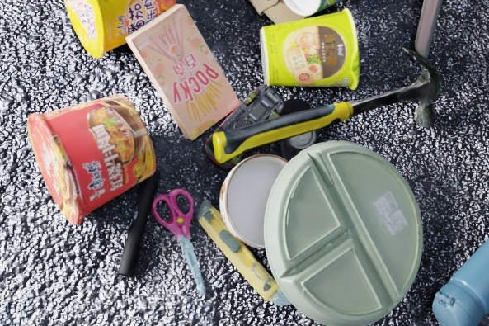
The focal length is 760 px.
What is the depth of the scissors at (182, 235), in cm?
92.8
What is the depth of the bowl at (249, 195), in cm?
93.8
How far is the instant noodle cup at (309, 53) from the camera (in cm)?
102.4
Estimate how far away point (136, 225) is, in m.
0.914
